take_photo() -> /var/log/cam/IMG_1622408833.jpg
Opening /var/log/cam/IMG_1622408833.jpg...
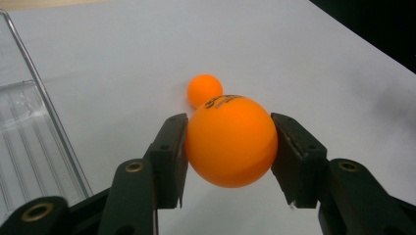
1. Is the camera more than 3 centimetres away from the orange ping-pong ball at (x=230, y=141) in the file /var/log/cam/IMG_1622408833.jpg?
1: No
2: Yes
2
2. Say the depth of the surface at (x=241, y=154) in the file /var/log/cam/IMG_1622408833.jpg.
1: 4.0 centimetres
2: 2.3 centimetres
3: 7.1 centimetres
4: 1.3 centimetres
3
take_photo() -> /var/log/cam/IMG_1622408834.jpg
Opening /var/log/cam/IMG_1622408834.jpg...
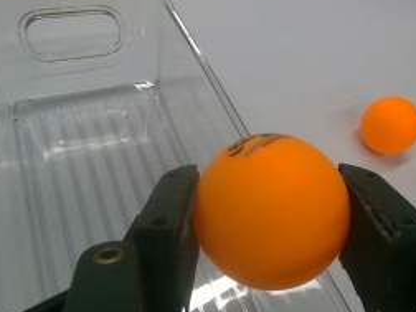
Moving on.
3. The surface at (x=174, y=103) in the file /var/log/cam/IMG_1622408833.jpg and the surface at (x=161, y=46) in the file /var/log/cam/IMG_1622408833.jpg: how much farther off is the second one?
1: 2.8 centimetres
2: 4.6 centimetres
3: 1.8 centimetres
2
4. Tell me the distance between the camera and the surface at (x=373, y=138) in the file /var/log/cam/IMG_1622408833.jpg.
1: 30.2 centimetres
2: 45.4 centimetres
1
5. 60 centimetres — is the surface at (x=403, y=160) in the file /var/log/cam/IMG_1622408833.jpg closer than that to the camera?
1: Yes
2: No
1
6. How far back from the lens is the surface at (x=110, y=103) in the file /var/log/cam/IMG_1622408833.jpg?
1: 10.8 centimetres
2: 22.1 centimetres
2
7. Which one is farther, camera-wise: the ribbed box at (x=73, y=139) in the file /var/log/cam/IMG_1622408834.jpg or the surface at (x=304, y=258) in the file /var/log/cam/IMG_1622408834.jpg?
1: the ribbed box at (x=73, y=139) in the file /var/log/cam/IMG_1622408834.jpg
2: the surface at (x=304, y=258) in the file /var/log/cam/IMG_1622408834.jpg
1
